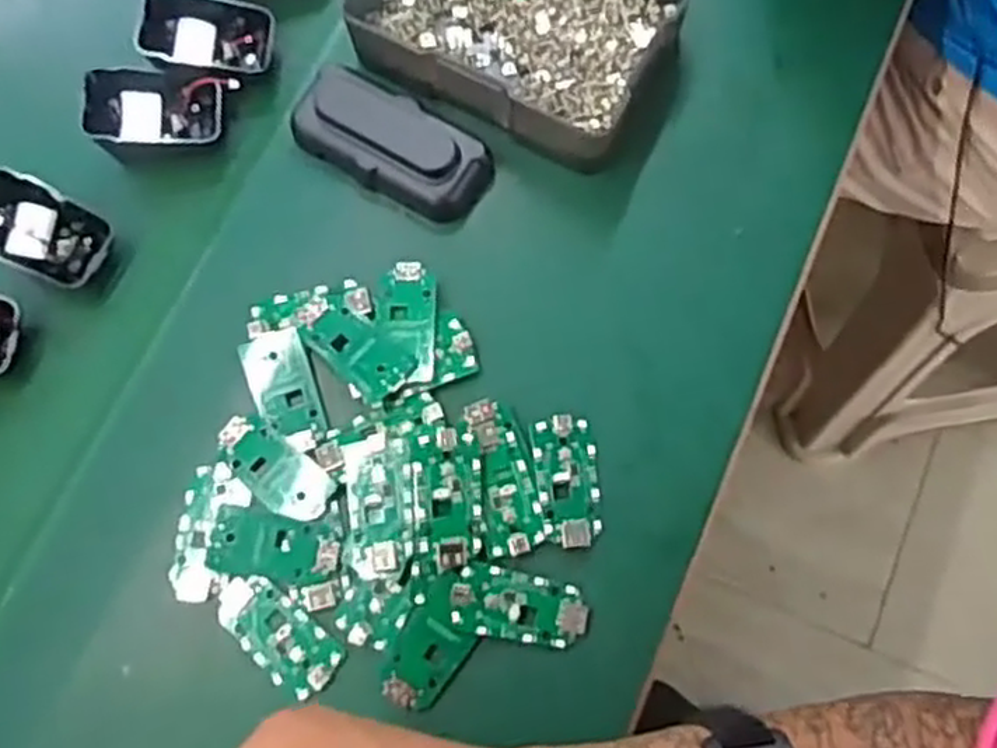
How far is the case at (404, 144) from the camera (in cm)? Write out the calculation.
Edges: (304, 93), (479, 200)
Real span ≈ 11.0 cm
Span in pixels = √((479 - 304)² + (200 - 93)²) = 205 px
Focal length ≈ 950 px
Depth = focal length · real span / span in pixels = 950 · 11.0 / 205 = 51.0 cm
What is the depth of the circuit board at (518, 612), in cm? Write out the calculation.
Edges: (447, 596), (590, 618)
Real span ≈ 6.9 cm
Span in pixels = √((590 - 447)² + (618 - 596)²) = 145 px
Depth = focal length · real span / span in pixels = 950 · 6.9 / 145 = 45.2 cm
